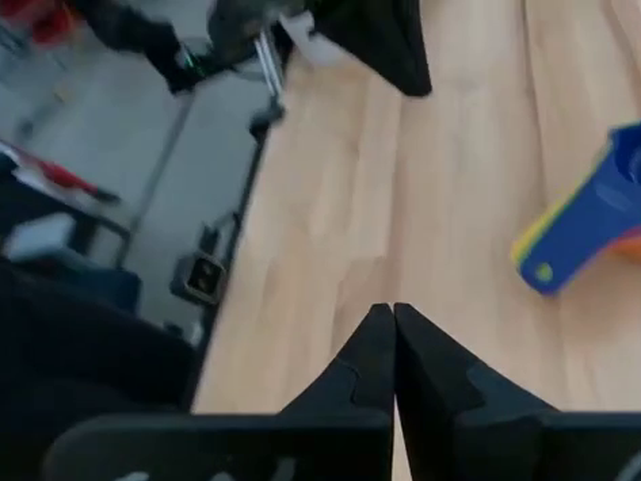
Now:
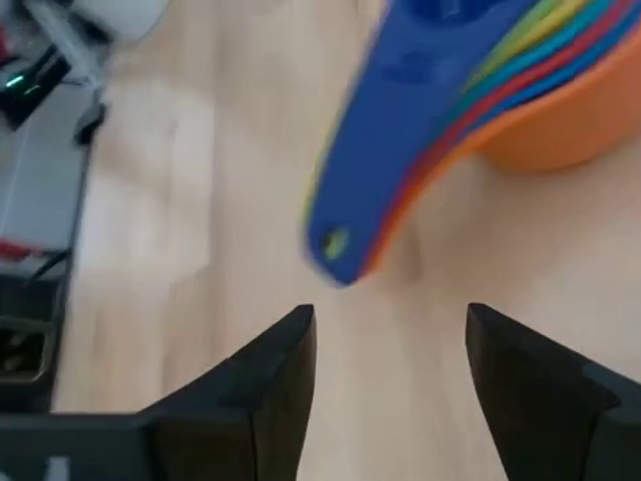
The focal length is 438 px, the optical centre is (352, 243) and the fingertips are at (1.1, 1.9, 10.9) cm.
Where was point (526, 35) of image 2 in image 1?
out of view
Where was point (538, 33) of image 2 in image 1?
out of view
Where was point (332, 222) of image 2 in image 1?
[543, 260]
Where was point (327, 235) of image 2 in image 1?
[538, 266]
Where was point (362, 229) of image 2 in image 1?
[561, 268]
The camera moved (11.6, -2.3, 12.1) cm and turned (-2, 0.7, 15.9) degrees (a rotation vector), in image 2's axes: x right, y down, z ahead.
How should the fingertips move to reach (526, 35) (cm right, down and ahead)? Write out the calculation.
Same point in image 1: out of view, so can't triangulate
Depth by eye: about 11.3 cm
Right of the camera = (x - centre x) * depth / focal length = (526 - 352) * 11.3 / 438 = 4.5 cm
Down from the camera = (y - centre y) * depth / focal length = (35 - 243) * 11.3 / 438 = -5.4 cm
Offset = (right, down, depth) - fingertips = (4.5, -5.4, 11.3) - (1.1, 1.9, 10.9) = (3.4, -7.3, 0.4) cm
Is that point where the fingertips would close? no
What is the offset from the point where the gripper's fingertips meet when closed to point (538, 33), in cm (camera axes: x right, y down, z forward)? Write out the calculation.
Same point in image 1: out of view, so can't triangulate
Depth by eye: about 11.2 cm
Right of the camera = (x - centre x) * depth / focal length = (538 - 352) * 11.2 / 438 = 4.8 cm
Down from the camera = (y - centre y) * depth / focal length = (33 - 243) * 11.2 / 438 = -5.4 cm
Offset = (right, down, depth) - fingertips = (4.8, -5.4, 11.2) - (1.1, 1.9, 10.9) = (3.7, -7.3, 0.3) cm
Is that point where the fingertips would close? no
